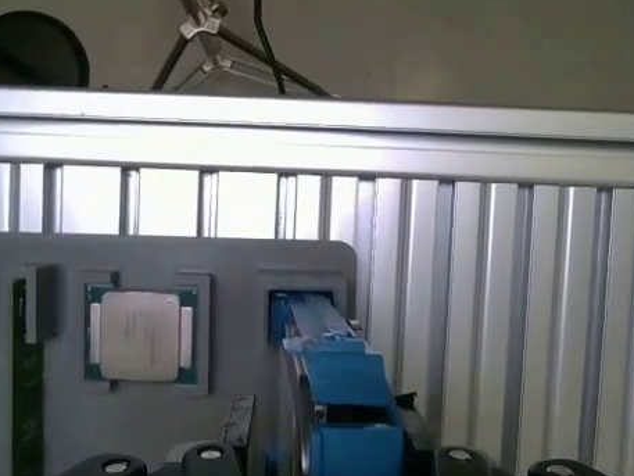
Estimate how far from the lens the square processor chip located at (139,335) is. Report lengths in inches. Use a full sentence.
=> The square processor chip located at (139,335) appears at a camera distance of 10.0 inches.
The green memory stick located at (28,390) — depth, in inches? Use a full sentence.
=> The distance from the camera to the green memory stick located at (28,390) is 9.9 inches.
Depth to the spot at pixel (618,77), please. Report lengths in inches. Use a full sentence.
=> The distance between the camera and the spot at pixel (618,77) comes out to 44.9 inches.
